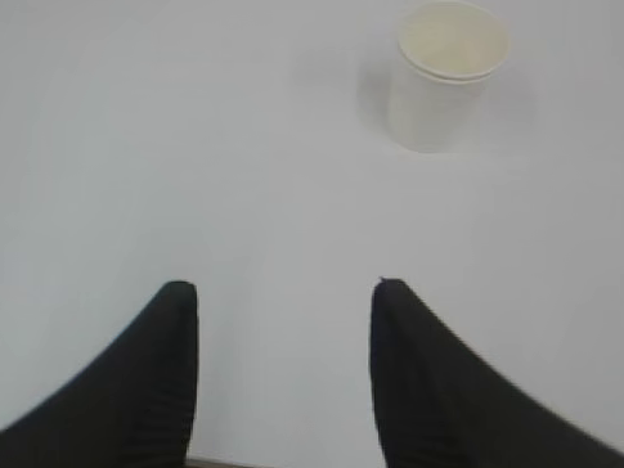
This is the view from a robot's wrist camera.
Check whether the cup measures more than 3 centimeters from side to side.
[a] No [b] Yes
b
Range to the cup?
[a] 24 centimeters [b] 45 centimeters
b
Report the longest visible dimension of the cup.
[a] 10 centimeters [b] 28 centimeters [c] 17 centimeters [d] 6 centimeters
a
